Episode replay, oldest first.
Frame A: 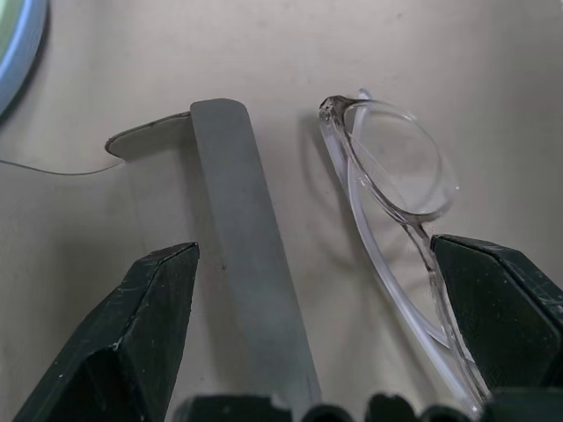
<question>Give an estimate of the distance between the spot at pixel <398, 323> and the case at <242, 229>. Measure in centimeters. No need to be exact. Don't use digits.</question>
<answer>seven centimetres</answer>
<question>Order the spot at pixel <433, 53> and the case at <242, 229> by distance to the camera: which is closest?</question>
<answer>the case at <242, 229></answer>
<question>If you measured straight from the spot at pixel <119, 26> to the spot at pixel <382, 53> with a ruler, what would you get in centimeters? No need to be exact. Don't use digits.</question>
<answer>twelve centimetres</answer>
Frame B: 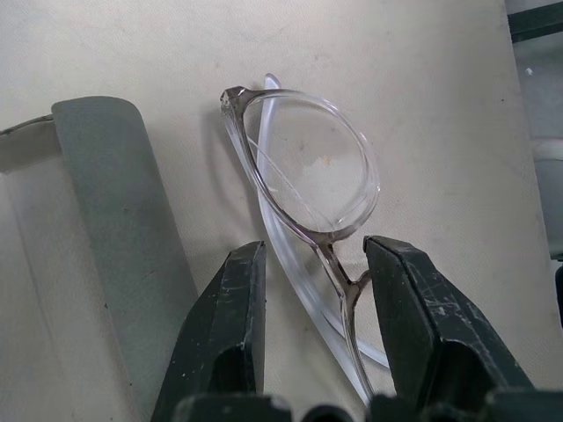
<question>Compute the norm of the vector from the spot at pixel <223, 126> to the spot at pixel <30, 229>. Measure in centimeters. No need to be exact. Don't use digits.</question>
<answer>eight centimetres</answer>
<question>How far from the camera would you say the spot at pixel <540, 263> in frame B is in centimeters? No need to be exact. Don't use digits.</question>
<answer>eleven centimetres</answer>
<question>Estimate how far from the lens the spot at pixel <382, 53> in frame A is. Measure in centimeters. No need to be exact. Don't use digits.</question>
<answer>fourteen centimetres</answer>
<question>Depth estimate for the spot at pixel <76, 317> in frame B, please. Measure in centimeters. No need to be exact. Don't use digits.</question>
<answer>twelve centimetres</answer>
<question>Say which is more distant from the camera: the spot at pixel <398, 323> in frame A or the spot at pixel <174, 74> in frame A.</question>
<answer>the spot at pixel <174, 74> in frame A</answer>
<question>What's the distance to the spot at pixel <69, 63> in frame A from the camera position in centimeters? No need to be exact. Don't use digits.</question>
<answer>sixteen centimetres</answer>
